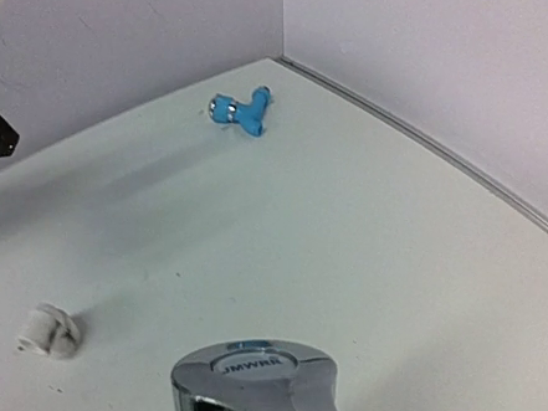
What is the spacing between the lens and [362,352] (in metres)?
0.353

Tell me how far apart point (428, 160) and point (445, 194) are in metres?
0.067

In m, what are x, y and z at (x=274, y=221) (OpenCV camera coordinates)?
(0.000, 0.018, 0.469)

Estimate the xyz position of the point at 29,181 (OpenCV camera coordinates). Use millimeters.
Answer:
(-341, -38, 533)

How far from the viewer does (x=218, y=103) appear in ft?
1.922

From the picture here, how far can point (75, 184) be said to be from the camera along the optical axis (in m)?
0.523

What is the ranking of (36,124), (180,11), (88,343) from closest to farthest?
(88,343) → (36,124) → (180,11)

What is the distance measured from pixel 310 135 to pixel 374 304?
0.907 feet

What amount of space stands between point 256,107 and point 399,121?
0.216m

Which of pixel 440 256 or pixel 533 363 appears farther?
pixel 440 256

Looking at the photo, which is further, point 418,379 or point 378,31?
point 378,31

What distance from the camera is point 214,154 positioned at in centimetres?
55.8

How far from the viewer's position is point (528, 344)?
1.143 feet

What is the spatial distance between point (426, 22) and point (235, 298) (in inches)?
17.37

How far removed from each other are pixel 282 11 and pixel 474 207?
50.5cm

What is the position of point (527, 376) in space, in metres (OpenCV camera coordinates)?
(0.235, 0.152, 0.324)

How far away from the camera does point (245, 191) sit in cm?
50.4

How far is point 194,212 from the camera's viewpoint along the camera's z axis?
0.479m

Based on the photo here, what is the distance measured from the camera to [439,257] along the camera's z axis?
0.428m

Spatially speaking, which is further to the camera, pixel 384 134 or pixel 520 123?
pixel 384 134

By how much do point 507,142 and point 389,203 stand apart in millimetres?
192

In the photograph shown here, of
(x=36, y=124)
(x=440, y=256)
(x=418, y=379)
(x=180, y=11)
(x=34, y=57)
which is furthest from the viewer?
(x=180, y=11)

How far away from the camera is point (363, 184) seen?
0.512 metres
